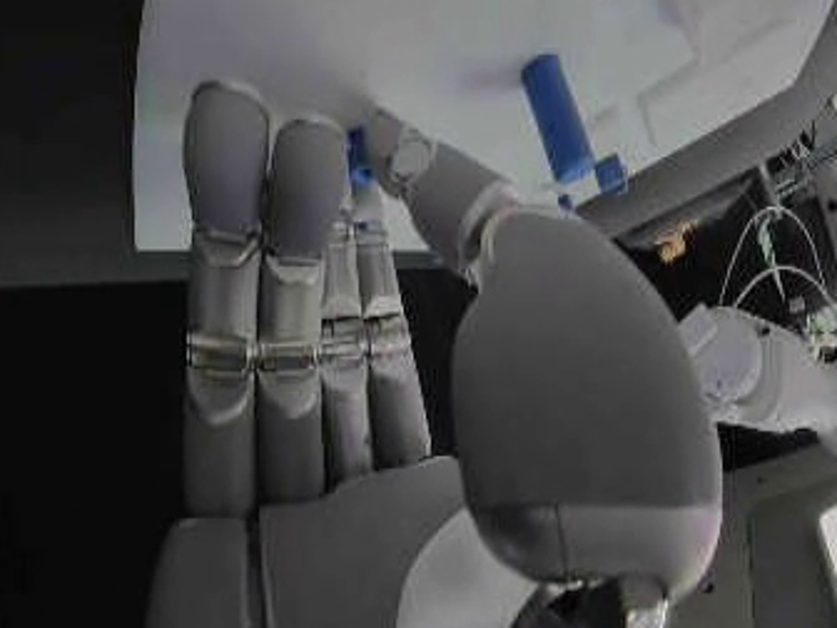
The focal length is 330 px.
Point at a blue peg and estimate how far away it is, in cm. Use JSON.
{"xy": [561, 118], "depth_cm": 11.3}
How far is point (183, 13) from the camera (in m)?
0.07
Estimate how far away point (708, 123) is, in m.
0.22
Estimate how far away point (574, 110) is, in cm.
11.3
